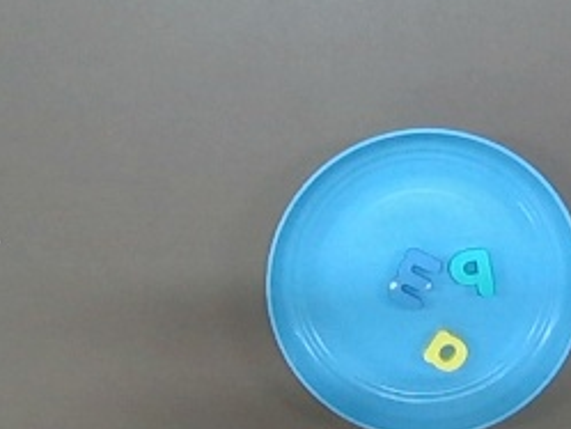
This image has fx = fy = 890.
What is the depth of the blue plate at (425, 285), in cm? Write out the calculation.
Physical size ~ 19.6 cm
Edge pixels: (315, 395), (537, 173)
Size in the image = sqrt((537 - 315)**2 + (395 - 173)**2) = 314 px
Distance = focal length * physical size / size in the image = 890 * 19.6 / 314 = 55.6 cm
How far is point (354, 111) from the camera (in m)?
0.562
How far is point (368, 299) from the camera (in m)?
0.571
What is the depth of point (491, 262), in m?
0.564
